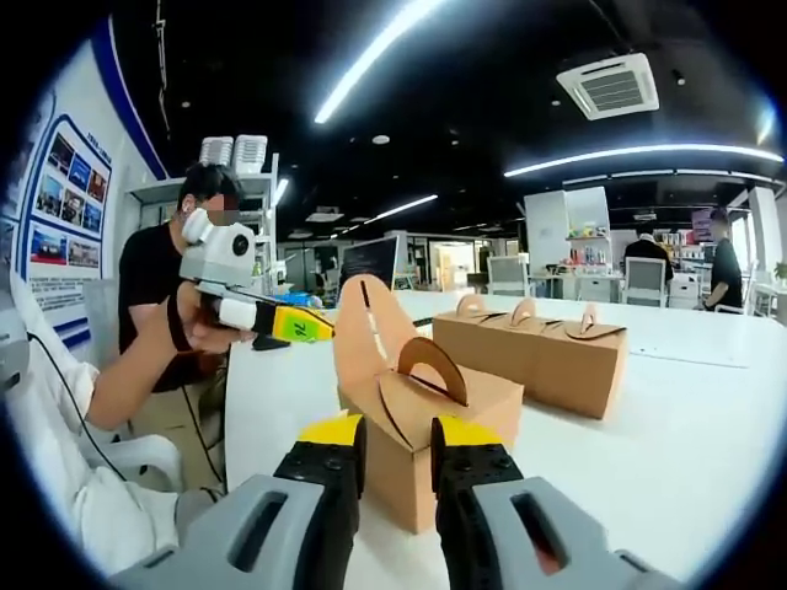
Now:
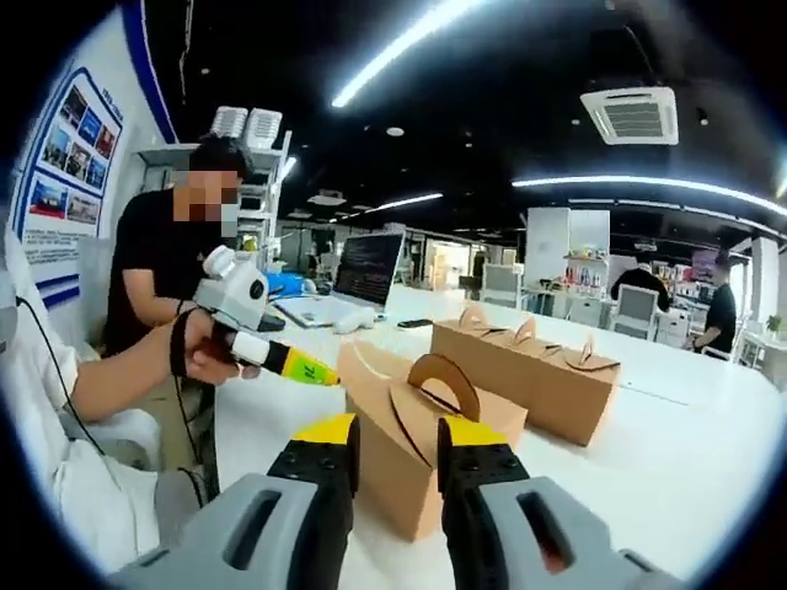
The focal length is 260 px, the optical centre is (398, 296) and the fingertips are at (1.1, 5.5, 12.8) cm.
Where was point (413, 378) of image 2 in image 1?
[402, 366]
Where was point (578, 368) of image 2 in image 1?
[579, 337]
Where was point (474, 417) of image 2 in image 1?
[461, 400]
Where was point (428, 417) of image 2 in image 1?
[418, 404]
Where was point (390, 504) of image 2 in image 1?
[390, 494]
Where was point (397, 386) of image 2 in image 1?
[387, 377]
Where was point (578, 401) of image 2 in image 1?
[584, 372]
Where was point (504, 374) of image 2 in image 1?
[506, 355]
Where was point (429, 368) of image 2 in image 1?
[416, 353]
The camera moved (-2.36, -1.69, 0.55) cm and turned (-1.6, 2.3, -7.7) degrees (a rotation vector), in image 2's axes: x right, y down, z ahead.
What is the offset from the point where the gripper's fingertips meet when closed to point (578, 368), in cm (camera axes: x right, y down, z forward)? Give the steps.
Match in image 1: (579, 337)
Lens distortion: too large to triangulate
Depth ≈ 22.9 cm
Right of the camera ≈ 20.0 cm
Down from the camera ≈ 7.9 cm
Offset = (right, down, depth) − fingertips = (20.0, 7.9, 22.9) − (1.1, 5.5, 12.8) = (18.9, 2.4, 10.1) cm
Between the fingers? no
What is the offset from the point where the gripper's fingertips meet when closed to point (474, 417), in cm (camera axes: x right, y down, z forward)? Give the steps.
Match in image 1: (461, 400)
Lens distortion: too large to triangulate
Depth ≈ 14.7 cm
Right of the camera ≈ 4.8 cm
Down from the camera ≈ 7.7 cm
Offset = (right, down, depth) − fingertips = (4.8, 7.7, 14.7) − (1.1, 5.5, 12.8) = (3.7, 2.2, 1.9) cm
Between the fingers? no
